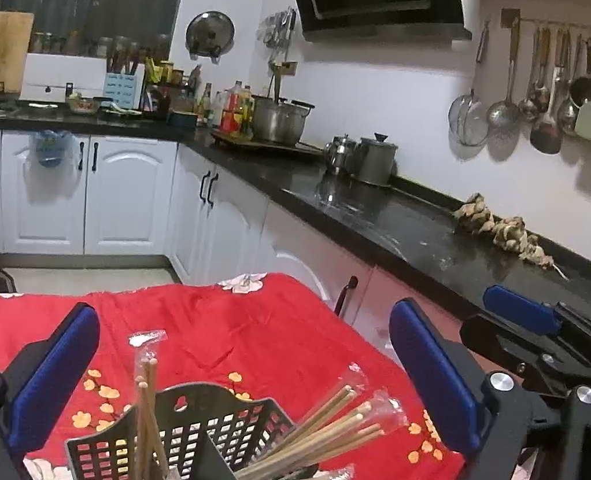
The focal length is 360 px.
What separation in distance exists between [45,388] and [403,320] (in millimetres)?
104

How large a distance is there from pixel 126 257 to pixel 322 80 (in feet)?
4.260

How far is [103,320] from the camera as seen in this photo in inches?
18.15

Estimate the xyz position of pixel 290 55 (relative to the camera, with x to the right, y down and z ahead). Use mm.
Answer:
(-4, -1002, 1772)

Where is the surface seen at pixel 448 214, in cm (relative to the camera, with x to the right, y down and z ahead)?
(48.0, -7.1, 103.9)

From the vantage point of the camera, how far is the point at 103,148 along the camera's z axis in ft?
4.404

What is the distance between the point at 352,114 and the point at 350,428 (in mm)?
1380

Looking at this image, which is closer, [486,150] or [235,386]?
[235,386]

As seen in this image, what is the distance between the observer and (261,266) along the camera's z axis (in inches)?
38.27

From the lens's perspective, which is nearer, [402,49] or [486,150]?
[486,150]

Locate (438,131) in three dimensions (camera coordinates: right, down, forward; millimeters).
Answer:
(495, -351, 1100)

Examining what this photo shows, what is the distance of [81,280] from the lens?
1.441 metres

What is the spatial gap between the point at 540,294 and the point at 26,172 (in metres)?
1.756

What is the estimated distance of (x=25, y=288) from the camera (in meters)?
1.231

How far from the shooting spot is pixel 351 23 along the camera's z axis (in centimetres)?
125.1

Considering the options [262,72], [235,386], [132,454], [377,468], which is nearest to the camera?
[132,454]

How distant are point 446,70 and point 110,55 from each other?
1747mm

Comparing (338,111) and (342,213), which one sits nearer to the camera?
(342,213)

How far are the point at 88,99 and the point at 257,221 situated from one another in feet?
4.219

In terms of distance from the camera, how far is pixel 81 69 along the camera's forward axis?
5.090 ft

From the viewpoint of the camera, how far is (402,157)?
1235 mm

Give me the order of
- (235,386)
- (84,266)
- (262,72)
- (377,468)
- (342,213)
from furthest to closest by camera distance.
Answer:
(262,72)
(84,266)
(342,213)
(235,386)
(377,468)

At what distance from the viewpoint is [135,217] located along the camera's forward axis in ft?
5.128
